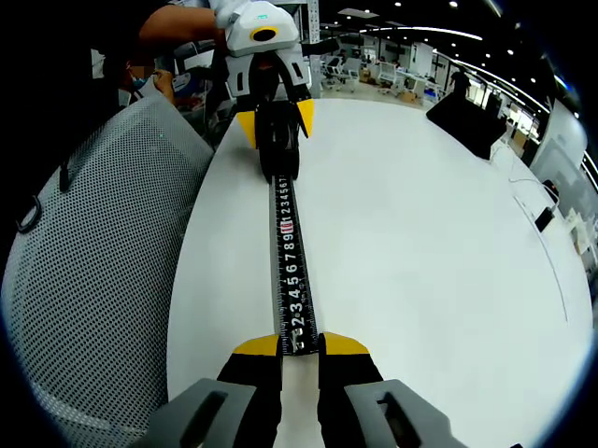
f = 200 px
How far should the jaws open to grab the tape measure? Tell me briefly. The width of the tape measure is 2.3 centimeters.
how far away is the tape measure from the camera in this shot
Tell me briefly. The estimated depth of the tape measure from the camera is 13.9 centimeters.
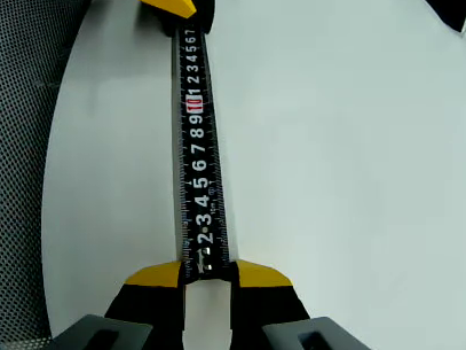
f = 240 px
how far away is the tape measure from the camera in this shot
Tell me briefly. The estimated depth of the tape measure from the camera is 10.6 centimeters.
